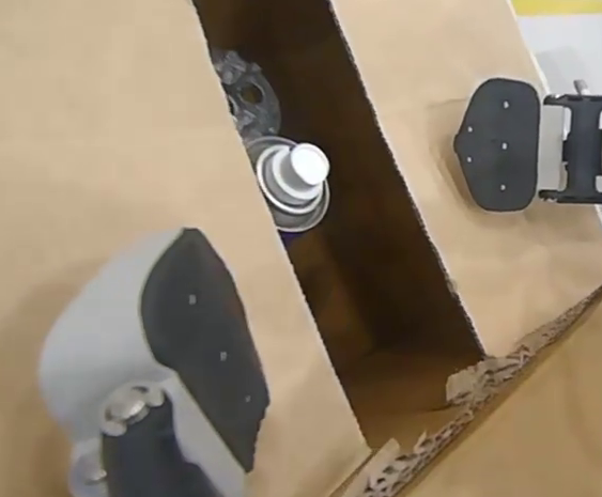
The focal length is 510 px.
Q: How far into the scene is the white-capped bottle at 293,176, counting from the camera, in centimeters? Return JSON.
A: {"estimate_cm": 20.7}
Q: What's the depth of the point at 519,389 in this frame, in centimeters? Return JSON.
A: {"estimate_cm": 17.6}
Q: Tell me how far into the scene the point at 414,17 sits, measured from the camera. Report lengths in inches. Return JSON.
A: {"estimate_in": 9.2}
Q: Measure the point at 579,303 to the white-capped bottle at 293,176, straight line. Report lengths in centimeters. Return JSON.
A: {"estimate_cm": 15.2}
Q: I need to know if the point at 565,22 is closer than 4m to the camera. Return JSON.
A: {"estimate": true}
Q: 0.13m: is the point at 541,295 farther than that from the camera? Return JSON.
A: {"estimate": true}
